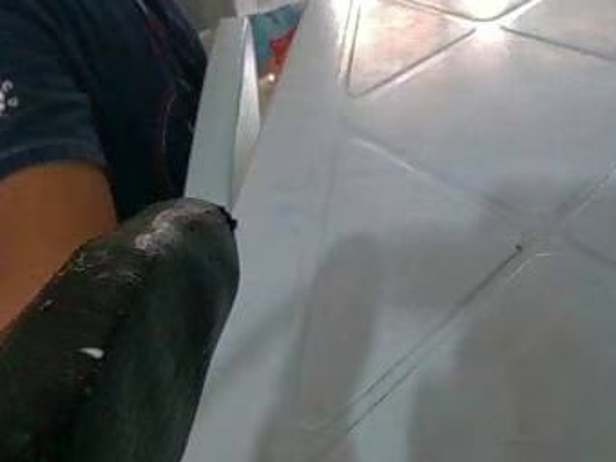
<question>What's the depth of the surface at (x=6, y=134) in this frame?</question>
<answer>Maybe 48.4 centimeters.</answer>
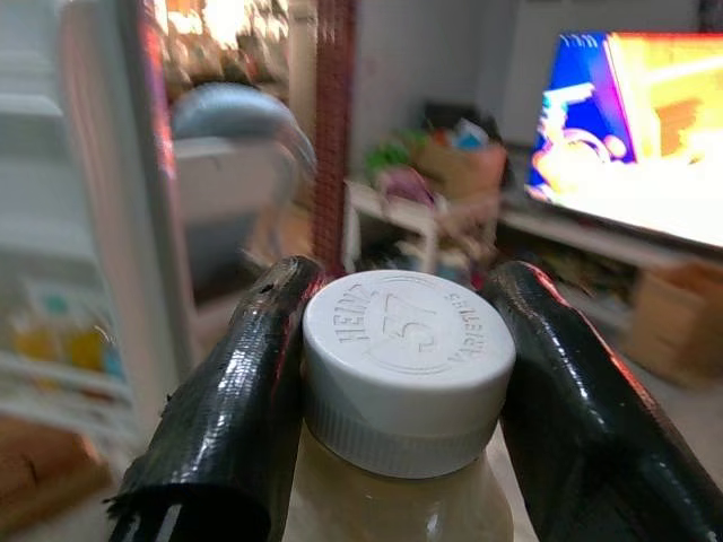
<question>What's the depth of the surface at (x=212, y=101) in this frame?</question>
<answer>Maybe 86.7 centimeters.</answer>
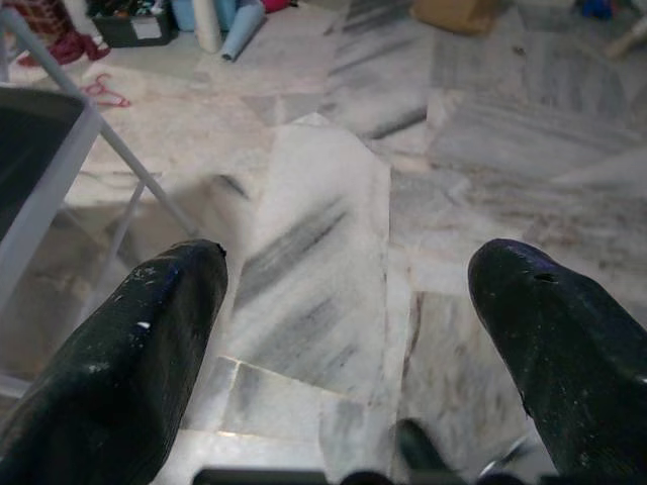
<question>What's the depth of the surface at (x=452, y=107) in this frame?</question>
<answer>Maybe 119.9 centimeters.</answer>
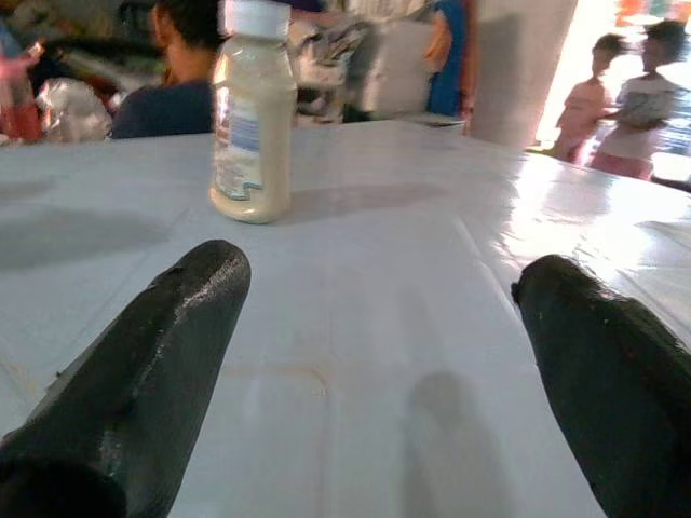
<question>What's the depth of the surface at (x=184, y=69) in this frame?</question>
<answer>Maybe 82.5 centimeters.</answer>
